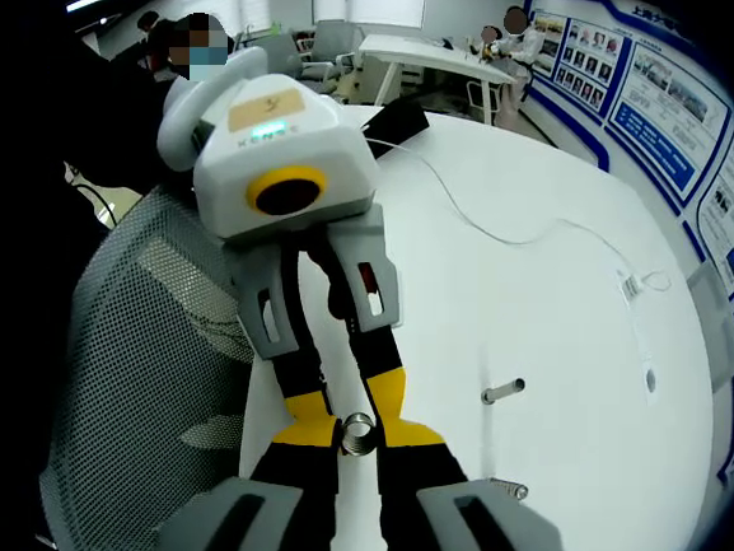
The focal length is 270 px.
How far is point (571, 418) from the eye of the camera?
21.0 cm

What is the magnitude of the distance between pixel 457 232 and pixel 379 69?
2.71 metres

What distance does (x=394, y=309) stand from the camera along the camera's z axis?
131 millimetres

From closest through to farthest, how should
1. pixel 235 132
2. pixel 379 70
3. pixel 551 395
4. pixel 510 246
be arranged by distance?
1. pixel 235 132
2. pixel 551 395
3. pixel 510 246
4. pixel 379 70

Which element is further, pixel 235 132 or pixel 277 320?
pixel 277 320

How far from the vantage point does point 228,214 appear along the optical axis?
8.6 cm

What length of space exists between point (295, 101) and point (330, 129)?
0.055 ft

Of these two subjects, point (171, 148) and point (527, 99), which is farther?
point (527, 99)

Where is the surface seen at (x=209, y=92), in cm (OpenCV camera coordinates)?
(-5.6, -6.8, 6.8)

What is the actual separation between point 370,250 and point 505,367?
0.21 metres

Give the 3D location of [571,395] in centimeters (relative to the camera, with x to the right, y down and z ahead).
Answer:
(24.5, 13.6, 22.5)

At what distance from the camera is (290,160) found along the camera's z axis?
7.2cm

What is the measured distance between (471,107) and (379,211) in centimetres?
245.7

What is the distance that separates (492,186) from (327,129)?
44.0 cm

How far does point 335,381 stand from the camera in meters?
0.23

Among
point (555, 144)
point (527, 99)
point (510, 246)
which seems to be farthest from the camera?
point (527, 99)

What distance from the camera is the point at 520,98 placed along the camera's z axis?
1772 millimetres

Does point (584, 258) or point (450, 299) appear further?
point (584, 258)

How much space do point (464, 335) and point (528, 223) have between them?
0.25 meters

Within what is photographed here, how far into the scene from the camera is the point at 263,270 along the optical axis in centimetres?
12.5

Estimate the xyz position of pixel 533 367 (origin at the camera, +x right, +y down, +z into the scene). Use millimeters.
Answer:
(188, 99, 246)

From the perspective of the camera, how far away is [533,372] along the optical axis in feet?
0.80

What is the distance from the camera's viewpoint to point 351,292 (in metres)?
0.13
